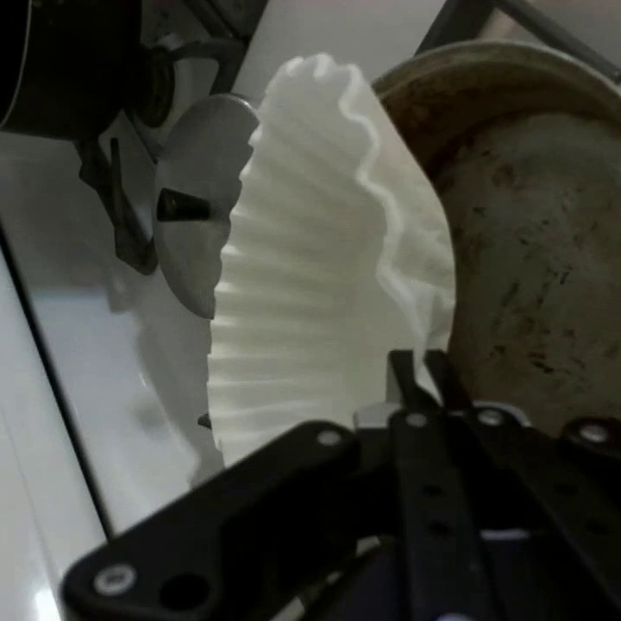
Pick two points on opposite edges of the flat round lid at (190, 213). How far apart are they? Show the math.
True span ~ 14.8 cm
Edges: (172, 292), (219, 94)
Span in the image = sqrt((219 - 172)**2 + (292 - 94)**2) = 204 px
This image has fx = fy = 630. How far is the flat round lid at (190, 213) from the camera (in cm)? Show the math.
Distance from the camera = focal length * true span / span in the image = 630 * 14.8 / 204 = 45.7 cm
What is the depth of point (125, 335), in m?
0.57
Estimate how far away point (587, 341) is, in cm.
23.9
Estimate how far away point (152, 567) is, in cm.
8.8
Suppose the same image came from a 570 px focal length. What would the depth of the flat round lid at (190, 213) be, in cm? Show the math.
Distance from the camera = focal length * true span / span in the image = 570 * 14.8 / 204 = 41.4 cm
